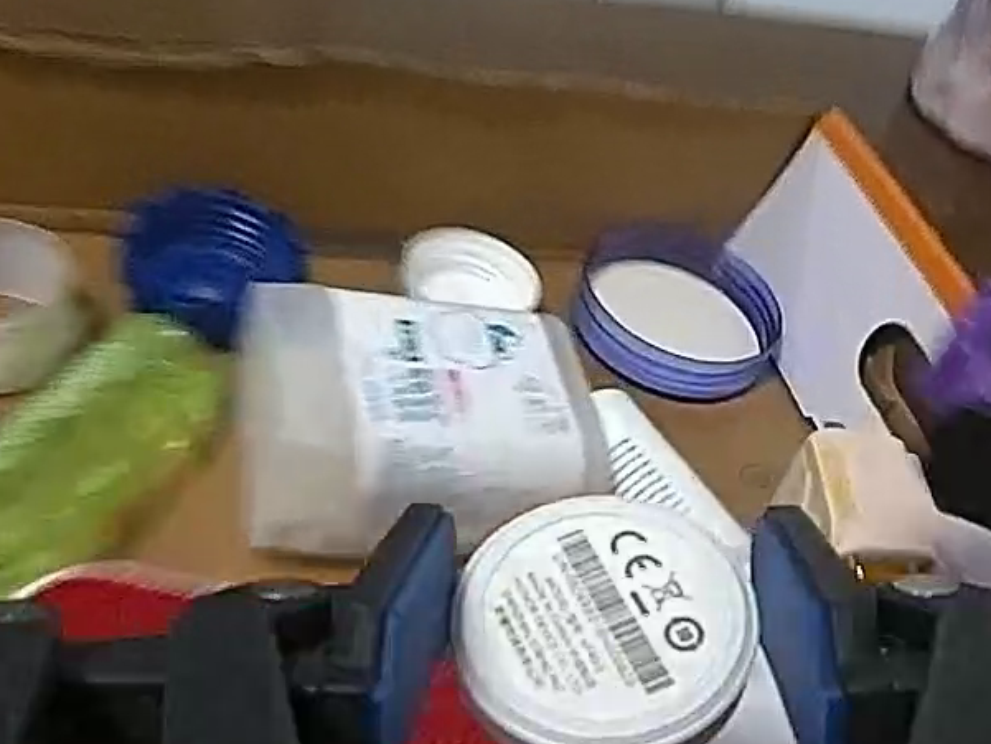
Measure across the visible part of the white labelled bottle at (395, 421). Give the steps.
Physical size: about 8.7 cm
Edge pixels: (236, 421), (597, 421)
Apparent size = 597 - 236 = 361 px
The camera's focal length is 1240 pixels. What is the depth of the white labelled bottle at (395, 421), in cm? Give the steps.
Distance from the camera = focal length * physical size / apparent size = 1240 * 8.7 / 361 = 29.9 cm
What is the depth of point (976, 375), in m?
0.195
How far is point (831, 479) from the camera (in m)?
0.312
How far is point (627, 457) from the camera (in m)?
0.313
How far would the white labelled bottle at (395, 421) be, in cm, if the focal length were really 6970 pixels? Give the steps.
Distance from the camera = focal length * physical size / apparent size = 6970 * 8.7 / 361 = 168.0 cm
